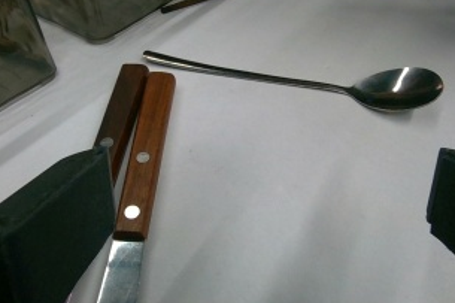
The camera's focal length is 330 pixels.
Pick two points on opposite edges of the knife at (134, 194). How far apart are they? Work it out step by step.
Physical span ≈ 1.3 cm
Endpoints: (122, 192), (153, 199)
Span in pixels = √((153 − 122)² + (199 − 192)²) = 32 px
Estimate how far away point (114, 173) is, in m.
0.147
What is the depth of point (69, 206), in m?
0.066
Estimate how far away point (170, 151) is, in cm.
16.6
